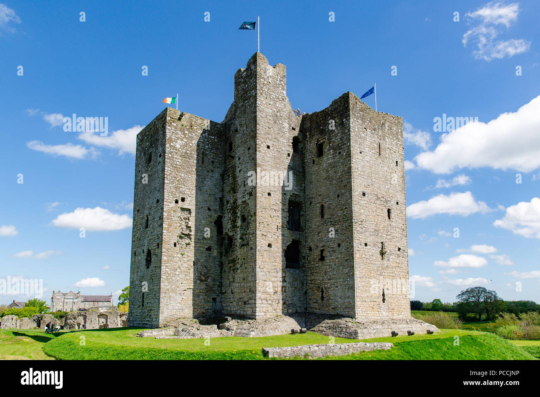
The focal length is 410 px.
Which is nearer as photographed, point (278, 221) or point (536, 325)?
point (278, 221)

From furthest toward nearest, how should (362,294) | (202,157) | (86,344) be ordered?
(202,157)
(362,294)
(86,344)

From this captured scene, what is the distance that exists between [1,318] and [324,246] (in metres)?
33.6

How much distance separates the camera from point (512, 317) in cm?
3300

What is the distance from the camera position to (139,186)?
87.7 ft

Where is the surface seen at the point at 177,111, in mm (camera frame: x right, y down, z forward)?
(-5751, -5391, 25422)

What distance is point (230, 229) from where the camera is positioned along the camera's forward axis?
2428cm

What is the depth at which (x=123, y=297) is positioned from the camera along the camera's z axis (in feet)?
185

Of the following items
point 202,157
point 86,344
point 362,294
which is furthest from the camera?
point 202,157

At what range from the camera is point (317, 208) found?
77.7ft

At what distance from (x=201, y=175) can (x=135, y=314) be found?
9137 millimetres

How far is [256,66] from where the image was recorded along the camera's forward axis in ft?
80.4

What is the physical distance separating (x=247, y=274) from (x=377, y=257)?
23.0 feet

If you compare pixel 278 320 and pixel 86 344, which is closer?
pixel 86 344

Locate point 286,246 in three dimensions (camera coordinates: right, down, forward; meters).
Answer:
(0.93, 2.69, 23.20)

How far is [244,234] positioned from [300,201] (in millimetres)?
4009

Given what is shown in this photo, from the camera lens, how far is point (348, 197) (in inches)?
863

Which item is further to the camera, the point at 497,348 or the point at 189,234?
the point at 189,234

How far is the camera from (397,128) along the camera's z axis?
25359 mm

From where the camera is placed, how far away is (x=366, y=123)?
23.6m

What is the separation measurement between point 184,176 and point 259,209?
209 inches

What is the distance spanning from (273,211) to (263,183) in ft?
5.55

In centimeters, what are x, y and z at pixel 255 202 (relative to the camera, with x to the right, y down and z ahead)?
(-79, 20, 2272)
